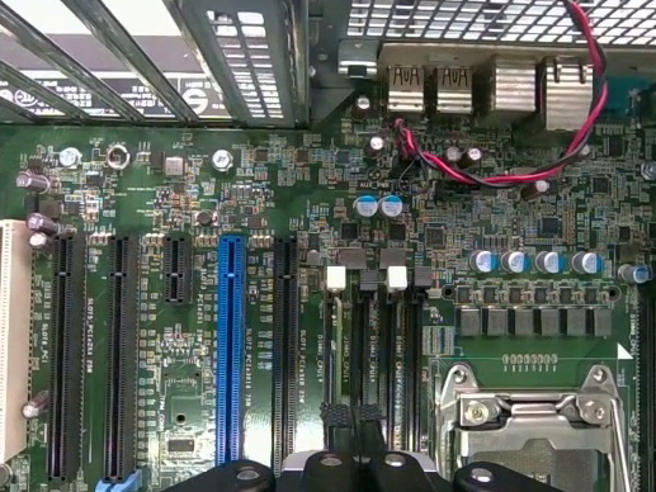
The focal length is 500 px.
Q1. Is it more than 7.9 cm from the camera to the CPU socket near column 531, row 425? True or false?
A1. True

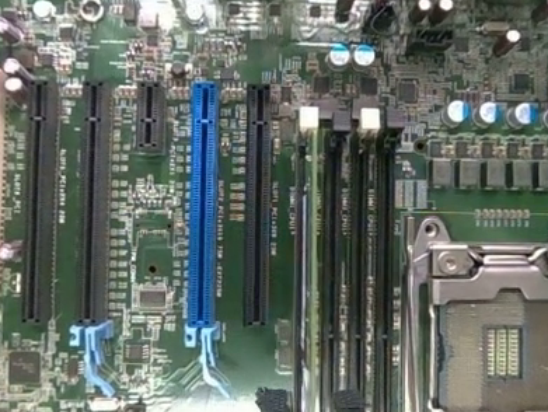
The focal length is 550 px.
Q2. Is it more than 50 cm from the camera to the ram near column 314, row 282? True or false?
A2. False

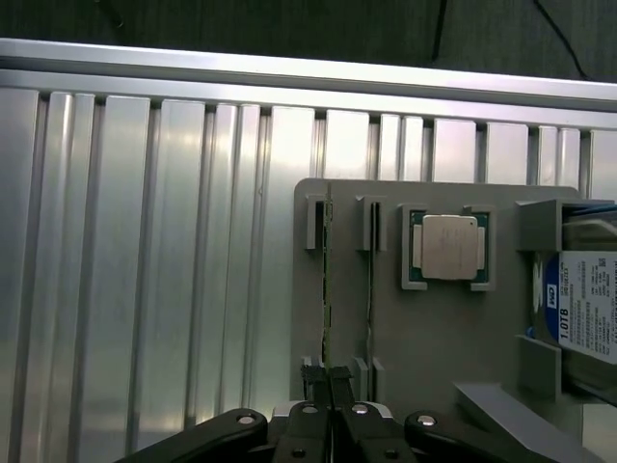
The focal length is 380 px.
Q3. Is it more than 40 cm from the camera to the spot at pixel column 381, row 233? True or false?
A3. False

